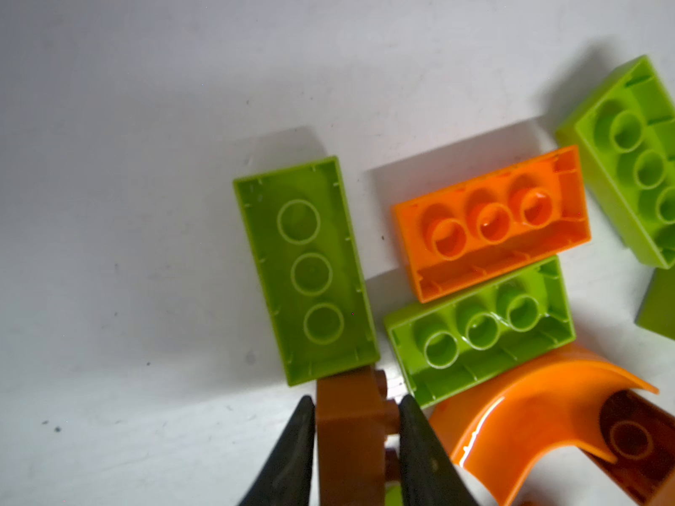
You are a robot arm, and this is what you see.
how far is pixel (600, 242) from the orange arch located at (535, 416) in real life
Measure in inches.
Approximately 2.7 inches
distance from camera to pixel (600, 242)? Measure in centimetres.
Approximately 10.7 centimetres
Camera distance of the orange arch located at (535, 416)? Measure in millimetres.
Approximately 105 millimetres
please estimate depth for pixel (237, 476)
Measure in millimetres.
Approximately 115 millimetres
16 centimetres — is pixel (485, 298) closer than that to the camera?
Yep
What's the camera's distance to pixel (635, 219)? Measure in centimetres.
Approximately 9.2 centimetres
